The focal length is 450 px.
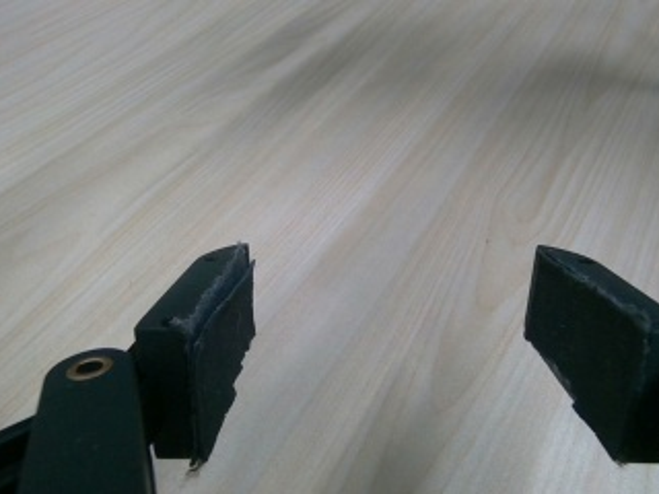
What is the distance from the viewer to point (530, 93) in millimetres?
250

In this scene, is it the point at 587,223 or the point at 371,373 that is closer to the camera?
the point at 371,373

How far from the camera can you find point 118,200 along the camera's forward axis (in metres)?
0.214

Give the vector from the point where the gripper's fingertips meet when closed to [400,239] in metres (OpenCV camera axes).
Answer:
(0.014, -0.009, 0.078)

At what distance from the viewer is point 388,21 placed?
0.310m

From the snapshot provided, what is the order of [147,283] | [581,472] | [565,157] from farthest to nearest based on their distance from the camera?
[565,157], [147,283], [581,472]

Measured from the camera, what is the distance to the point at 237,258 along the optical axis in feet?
0.300

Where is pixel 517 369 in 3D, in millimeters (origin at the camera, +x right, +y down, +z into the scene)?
(65, 42, 151)

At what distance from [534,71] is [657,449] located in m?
0.250

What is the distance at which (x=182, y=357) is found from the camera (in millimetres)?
69

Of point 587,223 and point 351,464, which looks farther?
point 587,223

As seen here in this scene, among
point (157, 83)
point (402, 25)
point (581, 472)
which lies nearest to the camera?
point (581, 472)

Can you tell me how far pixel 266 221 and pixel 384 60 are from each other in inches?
5.74

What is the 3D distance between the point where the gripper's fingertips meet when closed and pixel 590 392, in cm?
5.0

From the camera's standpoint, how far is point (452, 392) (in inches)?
5.81

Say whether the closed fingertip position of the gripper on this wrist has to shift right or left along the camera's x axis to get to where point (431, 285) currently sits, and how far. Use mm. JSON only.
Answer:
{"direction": "right", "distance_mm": 24}

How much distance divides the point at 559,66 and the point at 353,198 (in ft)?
0.551

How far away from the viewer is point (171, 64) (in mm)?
286

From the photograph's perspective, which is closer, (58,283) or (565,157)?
(58,283)

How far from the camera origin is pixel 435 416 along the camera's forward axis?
0.470 ft

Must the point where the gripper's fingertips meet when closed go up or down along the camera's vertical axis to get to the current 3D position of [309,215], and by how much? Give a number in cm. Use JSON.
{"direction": "up", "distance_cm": 2.1}

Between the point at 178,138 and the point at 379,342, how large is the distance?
0.514 feet

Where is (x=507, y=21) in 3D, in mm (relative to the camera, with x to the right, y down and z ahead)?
(124, -157, 303)

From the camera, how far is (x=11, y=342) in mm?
171

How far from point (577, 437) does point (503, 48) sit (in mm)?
241

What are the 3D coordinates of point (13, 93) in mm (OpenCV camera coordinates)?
(-190, -92, 275)

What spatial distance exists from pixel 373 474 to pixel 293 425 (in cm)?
2.9
